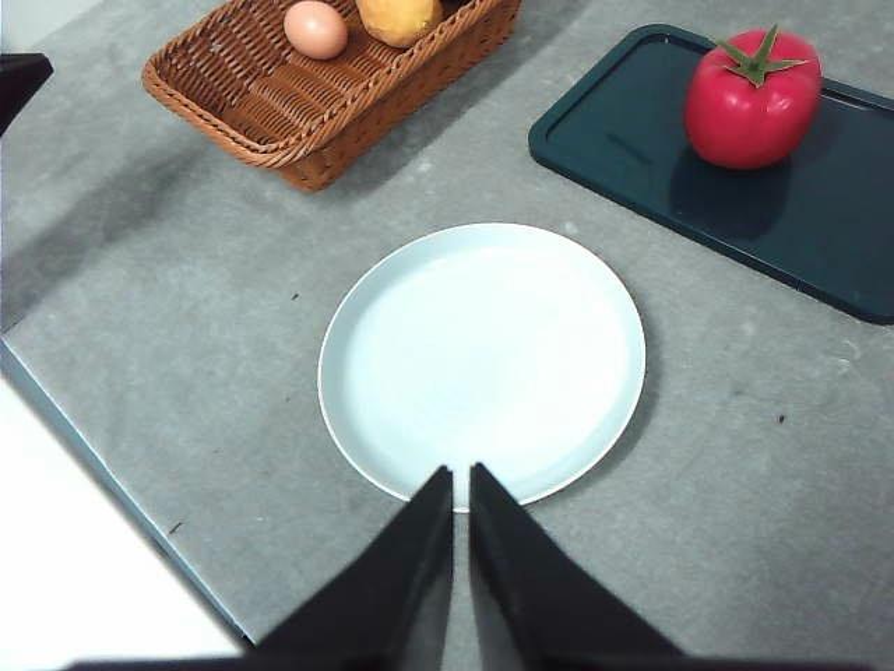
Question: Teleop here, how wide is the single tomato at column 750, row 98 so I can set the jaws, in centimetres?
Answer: That'd be about 7.2 centimetres.

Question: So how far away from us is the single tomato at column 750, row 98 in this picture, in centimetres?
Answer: Its depth is about 35.8 centimetres.

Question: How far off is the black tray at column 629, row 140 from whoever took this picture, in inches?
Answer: The camera is 17.3 inches from the black tray at column 629, row 140.

